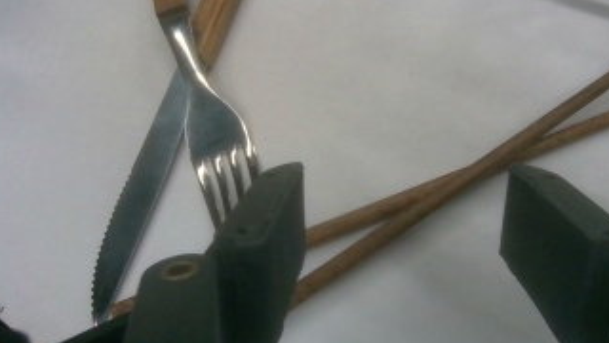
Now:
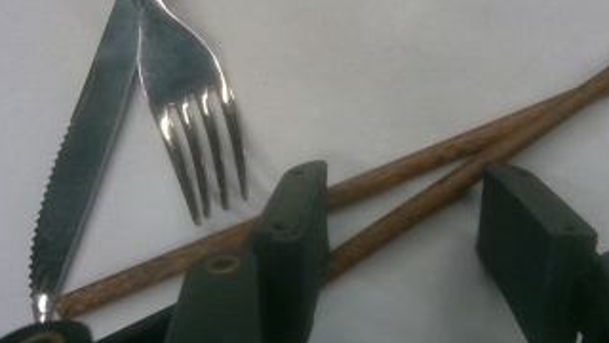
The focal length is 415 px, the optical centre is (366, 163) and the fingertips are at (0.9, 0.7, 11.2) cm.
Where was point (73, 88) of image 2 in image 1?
[135, 146]
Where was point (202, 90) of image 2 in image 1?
[232, 148]
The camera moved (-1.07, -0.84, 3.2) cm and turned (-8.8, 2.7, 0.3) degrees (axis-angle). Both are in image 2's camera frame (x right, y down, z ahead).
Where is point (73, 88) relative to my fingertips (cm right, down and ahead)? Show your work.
Same point in image 1: (135, 146)
Lens distortion: small
Without the rotation = (135, 146) rotated by (8.8, -2.7, -0.3) degrees = (104, 81)
Disparity in x = 104 - 73 = 31 px
Pixels from centre = 104 - 366 = -262 px
Depth = (focal length × move right - pixels from centre × move ahead) / disparity = (415 × (-1.07) - (-262) × 3.2) / 31 = (-444.05 - (-838.4)) / 31 = 394.35 / 31 = 12.7 cm
Right of the camera = (x - centre x) × depth / focal length = (73 - 366) × 12.7 / 415 = -9.0 cm
Down from the camera = (y - centre y) × depth / focal length = (88 - 163) × 12.7 / 415 = -2.3 cm
From the fingertips = (right, down, depth) - fingertips = (-9.0, -2.3, 12.7) - (0.9, 0.7, 11.2) = (-9.9, -3.0, 1.5) cm
Between the fingers? no
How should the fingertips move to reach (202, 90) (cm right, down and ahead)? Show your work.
Same point in image 1: (232, 148)
Lens distortion: small
Without the rotation = (232, 148) rotated by (8.8, -2.7, -0.3) degrees = (207, 83)
Disparity in y = 83 - 90 = -7 px, too small to triangulate
Depth ≈ 12.3 cm
Right of the camera = (x - centre x) × depth / focal length = (202 - 366) × 12.3 / 415 = -4.9 cm
Down from the camera = (y - centre y) × depth / focal length = (90 - 163) × 12.3 / 415 = -2.2 cm
From the fingertips = (right, down, depth) - fingertips = (-4.9, -2.2, 12.3) - (0.9, 0.7, 11.2) = (-5.8, -2.9, 1.1) cm
Between the fingers? no
